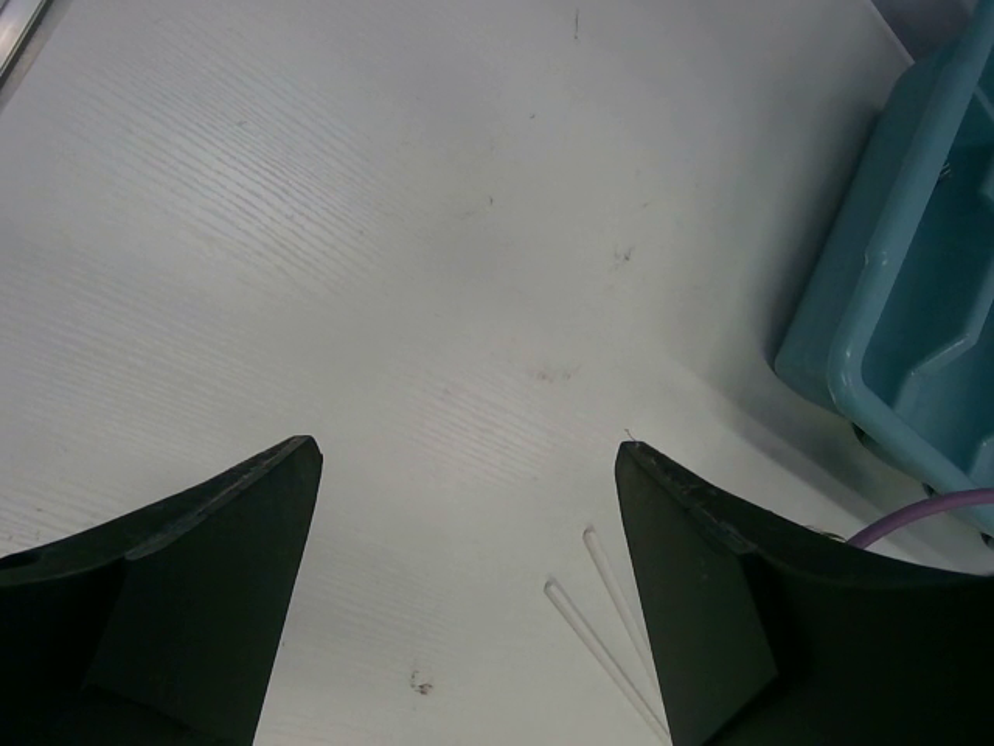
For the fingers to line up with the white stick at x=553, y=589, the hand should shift 4.3 cm to the right.
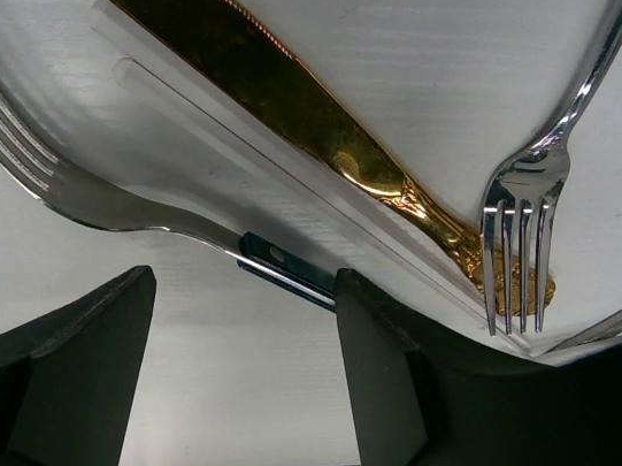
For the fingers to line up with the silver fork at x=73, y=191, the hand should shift 5.1 cm to the left.
